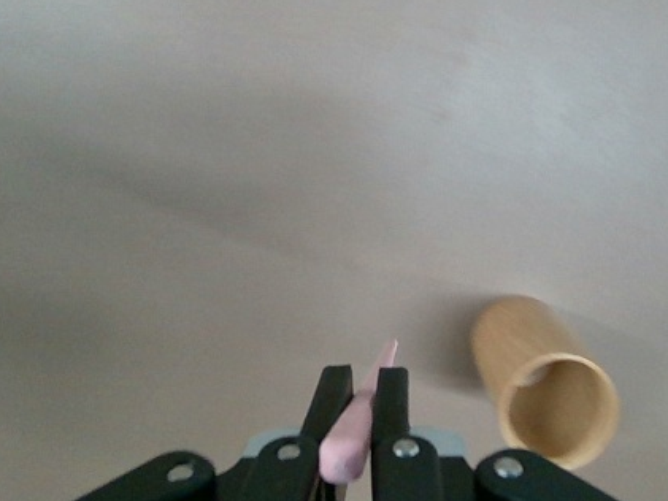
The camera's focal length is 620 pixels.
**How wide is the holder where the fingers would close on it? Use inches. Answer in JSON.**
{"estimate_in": 2.9}

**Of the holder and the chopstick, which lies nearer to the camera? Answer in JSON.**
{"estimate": "chopstick"}

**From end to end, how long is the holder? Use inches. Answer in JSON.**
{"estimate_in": 5.7}

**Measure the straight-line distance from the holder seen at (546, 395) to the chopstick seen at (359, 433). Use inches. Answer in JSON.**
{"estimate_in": 16.0}

